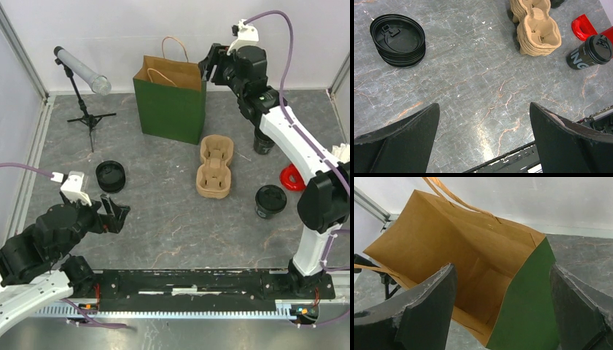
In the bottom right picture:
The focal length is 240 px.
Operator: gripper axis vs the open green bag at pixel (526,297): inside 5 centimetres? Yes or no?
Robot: no
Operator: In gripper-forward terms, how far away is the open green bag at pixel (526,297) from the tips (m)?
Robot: 0.030 metres
